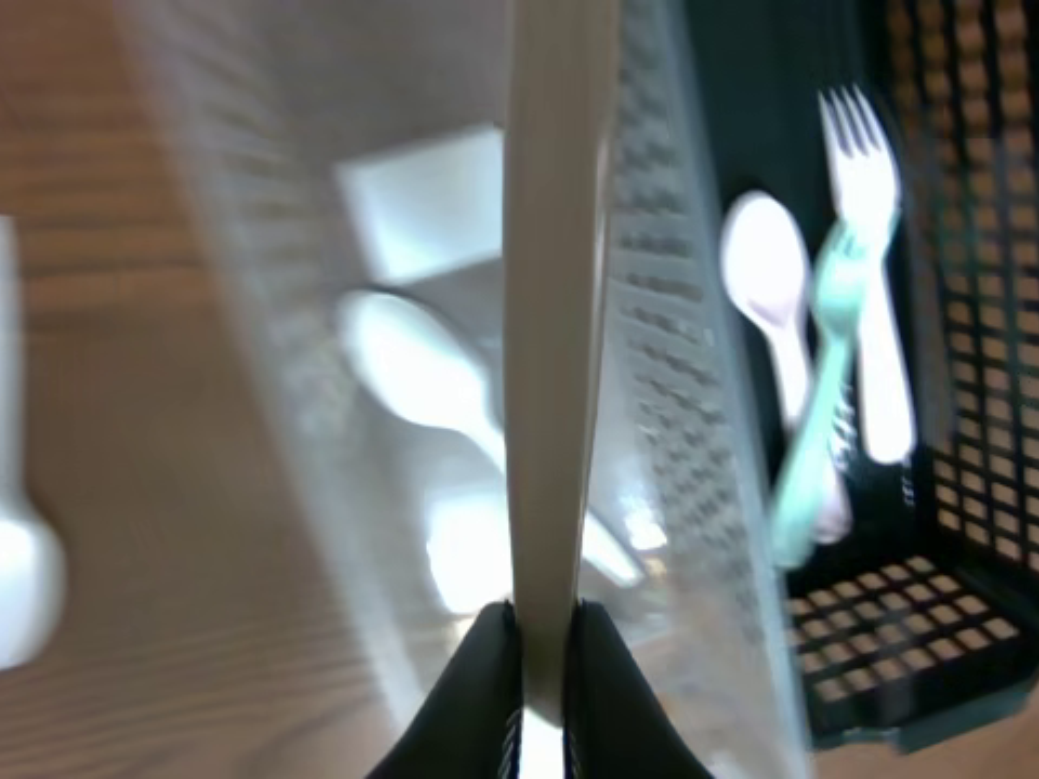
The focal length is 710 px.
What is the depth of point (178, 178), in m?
0.248
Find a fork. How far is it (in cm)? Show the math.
Position in the image: (862, 172)
Edges: (818, 513), (865, 98)
Span in pixels = √((865 − 818)² + (513 − 98)²) = 418 px
Actual span ≈ 17.3 cm
Distance from the camera = focal length × actual span / span in pixels = 710 × 17.3 / 418 = 29.4 cm
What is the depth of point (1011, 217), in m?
0.243
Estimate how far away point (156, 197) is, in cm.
24.9
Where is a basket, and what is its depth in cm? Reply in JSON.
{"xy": [944, 604], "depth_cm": 28.9}
